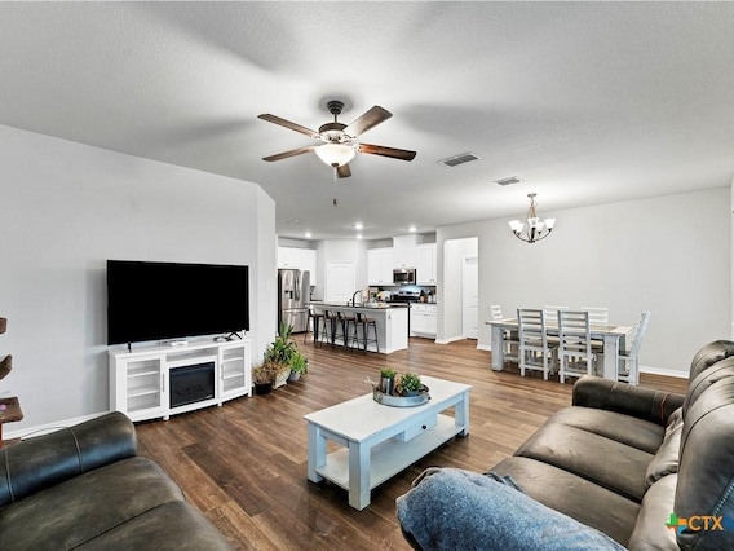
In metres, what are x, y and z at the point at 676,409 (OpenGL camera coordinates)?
(1.83, -0.79, -2.14)

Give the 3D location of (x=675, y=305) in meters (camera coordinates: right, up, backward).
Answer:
(4.41, -0.44, -5.16)

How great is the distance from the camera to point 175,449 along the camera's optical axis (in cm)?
292

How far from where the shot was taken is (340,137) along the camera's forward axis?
2.44 m

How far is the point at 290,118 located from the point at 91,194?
2207 millimetres

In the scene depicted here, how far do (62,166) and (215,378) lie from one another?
251 centimetres

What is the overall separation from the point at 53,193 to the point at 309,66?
279 centimetres

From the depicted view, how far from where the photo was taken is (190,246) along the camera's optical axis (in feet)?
13.3

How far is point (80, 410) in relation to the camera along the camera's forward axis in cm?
331

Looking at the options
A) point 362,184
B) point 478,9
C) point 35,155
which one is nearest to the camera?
point 478,9

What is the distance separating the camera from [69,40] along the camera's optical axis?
1.89 meters

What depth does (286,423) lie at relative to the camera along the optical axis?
11.3ft

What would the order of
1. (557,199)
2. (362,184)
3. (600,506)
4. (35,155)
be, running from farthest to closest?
(557,199)
(362,184)
(35,155)
(600,506)

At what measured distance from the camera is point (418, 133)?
3.06 metres

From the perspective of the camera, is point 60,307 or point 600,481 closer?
point 600,481

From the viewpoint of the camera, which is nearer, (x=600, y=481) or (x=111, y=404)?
(x=600, y=481)

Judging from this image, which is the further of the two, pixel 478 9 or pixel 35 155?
pixel 35 155

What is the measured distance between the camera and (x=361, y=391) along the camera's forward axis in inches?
174

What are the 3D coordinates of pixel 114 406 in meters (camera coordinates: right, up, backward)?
(-2.40, -1.25, -3.34)

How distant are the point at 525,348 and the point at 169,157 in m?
5.19

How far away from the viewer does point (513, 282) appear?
682cm

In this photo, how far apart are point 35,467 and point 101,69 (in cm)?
218

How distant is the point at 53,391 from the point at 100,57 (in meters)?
2.88
